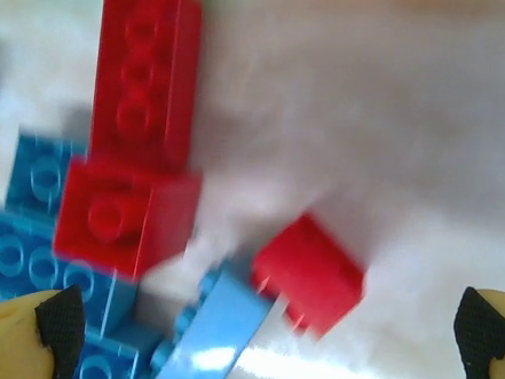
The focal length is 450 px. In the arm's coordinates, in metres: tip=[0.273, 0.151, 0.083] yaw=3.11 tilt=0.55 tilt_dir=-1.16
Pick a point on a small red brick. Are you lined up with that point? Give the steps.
Small red brick: at (307, 271)
Spot straight below the gripper: (306, 261)
Gap right in the image: about 0.000 m
Gap up in the image: about -0.003 m
Image right, in the arm's axes = (cos(yaw), sin(yaw)) = (cos(3.11), sin(3.11)) = (-1.000, 0.032)
Image up, in the arm's axes = (-sin(yaw), cos(yaw)) = (-0.032, -1.000)
Move = gap right * image right + gap up * image up = 0.000 * (-1.000, 0.032) + (-0.003) * (-0.032, -1.000) = (0.000, 0.003) m
New position = tip + move = (0.273, 0.151) + (0.000, 0.003) = (0.273, 0.154) m
Distance to move = sqrt(0.000^2 + 0.003^2) = 0.003 m
Lined up (within 0.02 m)? 0.003 < 0.02, so yes
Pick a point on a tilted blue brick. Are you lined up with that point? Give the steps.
Tilted blue brick: at (207, 332)
Spot straight below the gripper: (306, 261)
Gap right in the image: about -0.033 m
Gap up in the image: about -0.025 m
Image right, in the arm's axes = (cos(yaw), sin(yaw)) = (cos(3.11), sin(3.11)) = (-1.000, 0.032)
Image up, in the arm's axes = (-sin(yaw), cos(yaw)) = (-0.032, -1.000)
Move = gap right * image right + gap up * image up = -0.033 * (-1.000, 0.032) + (-0.025) * (-0.032, -1.000) = (0.034, 0.024) m
New position = tip + move = (0.273, 0.151) + (0.034, 0.024) = (0.307, 0.175) m
Distance to move = sqrt(0.034^2 + 0.024^2) = 0.042 m
Lined up (within 0.02 m)? 0.042 >= 0.02, so no
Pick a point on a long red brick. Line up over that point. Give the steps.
Long red brick: at (144, 74)
Spot straight below the gripper: (306, 261)
Gap right in the image: about -0.061 m
Gap up in the image: about 0.063 m
Image right, in the arm's axes = (cos(yaw), sin(yaw)) = (cos(3.11), sin(3.11)) = (-1.000, 0.032)
Image up, in the arm's axes = (-sin(yaw), cos(yaw)) = (-0.032, -1.000)
Move = gap right * image right + gap up * image up = -0.061 * (-1.000, 0.032) + 0.063 * (-0.032, -1.000) = (0.059, -0.065) m
New position = tip + move = (0.273, 0.151) + (0.059, -0.065) = (0.332, 0.086) m
Distance to move = sqrt(0.059^2 + (-0.065)^2) = 0.088 m
Lined up already (within 0.02 m)? 0.088 >= 0.02, so no
